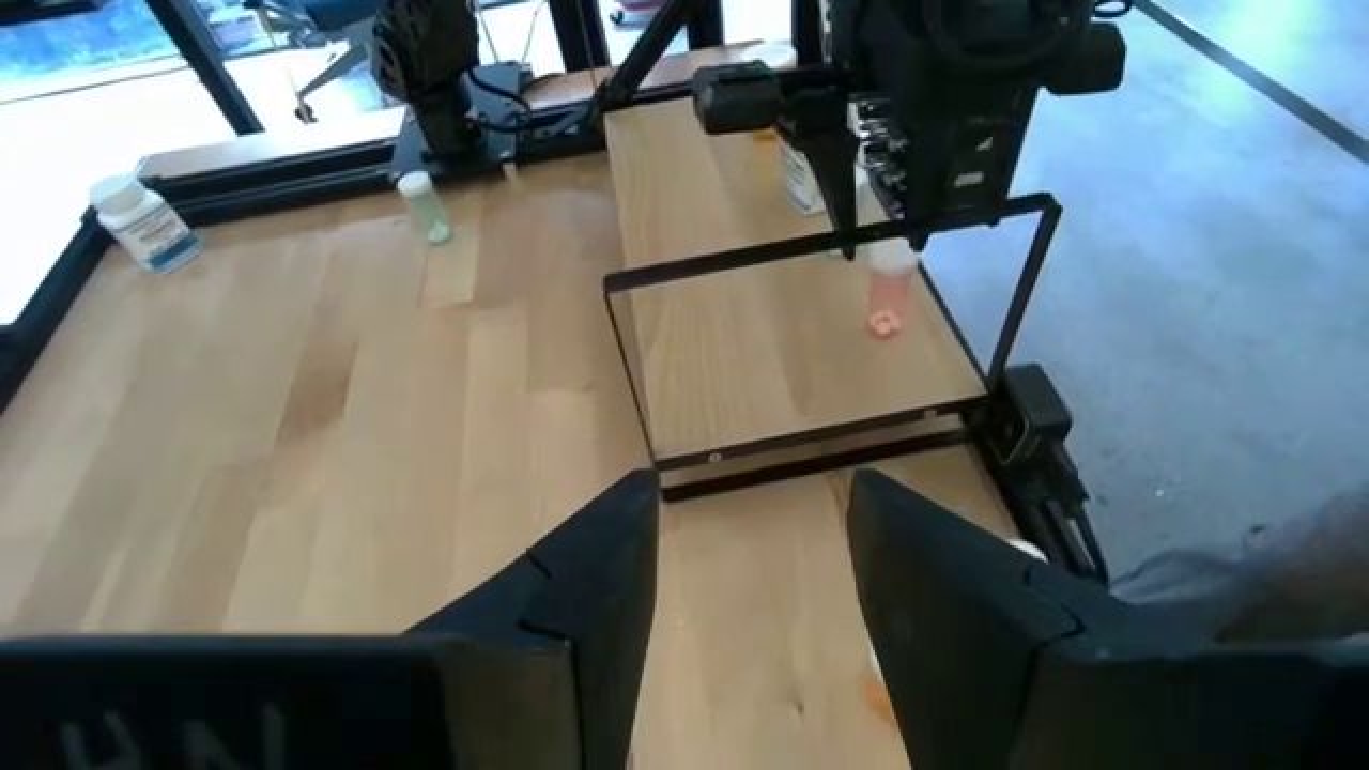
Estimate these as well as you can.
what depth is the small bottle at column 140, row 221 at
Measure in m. 0.614 meters
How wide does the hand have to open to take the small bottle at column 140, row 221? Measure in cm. 5.4 centimeters
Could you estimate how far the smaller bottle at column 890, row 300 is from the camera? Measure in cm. 42.2 centimeters
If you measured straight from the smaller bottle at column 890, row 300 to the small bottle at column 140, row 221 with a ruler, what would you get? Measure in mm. 653 millimeters
